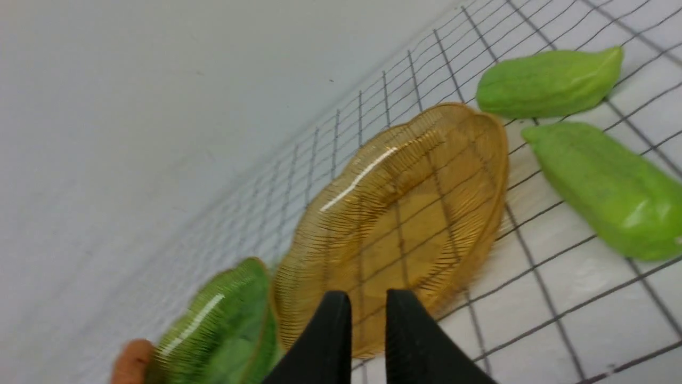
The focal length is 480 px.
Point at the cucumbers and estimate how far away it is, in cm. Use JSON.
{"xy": [549, 82], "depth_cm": 34.9}
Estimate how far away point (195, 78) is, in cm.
76.1
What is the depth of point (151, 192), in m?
0.89
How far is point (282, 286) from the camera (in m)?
0.45
